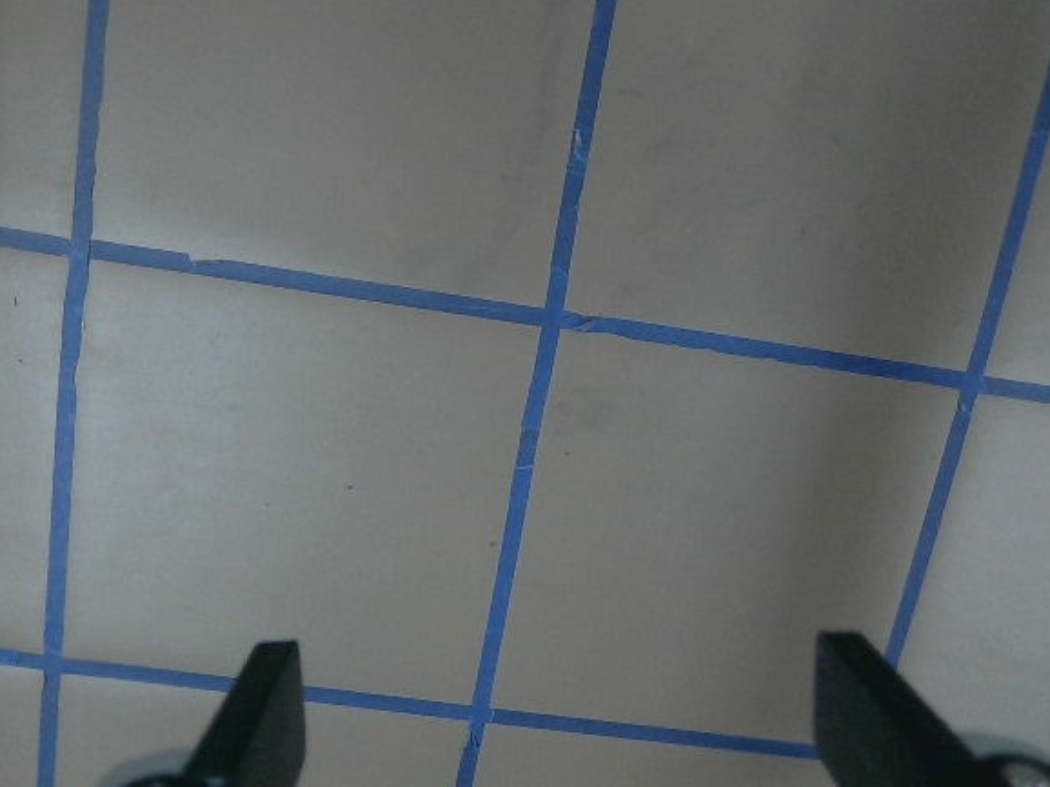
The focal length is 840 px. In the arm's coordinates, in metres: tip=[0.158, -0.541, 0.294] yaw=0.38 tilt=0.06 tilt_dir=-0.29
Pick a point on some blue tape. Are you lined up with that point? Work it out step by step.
Blue tape: pixel (1029, 177)
Going straight down, the gripper lands at: (488, 375)
Error right in the picture ≈ 0.293 m
Error up in the picture ≈ 0.100 m
Picture right, in the arm's axes = (cos(yaw), sin(yaw)) = (cos(0.38), sin(0.38)) = (0.929, 0.371)
Picture up, in the arm's axes = (-sin(yaw), cos(yaw)) = (-0.371, 0.929)
Move = error right × picture right + error up × picture up = 0.293 × (0.929, 0.371) + 0.100 × (-0.371, 0.929) = (0.235, 0.202) m
Goal = tip + move = (0.158, -0.541) + (0.235, 0.202) = (0.393, -0.339) m
Length of the move = √(0.235² + 0.202²) = 0.310 m
Lined up (within 0.02 m)? 0.310 ≥ 0.02, so no
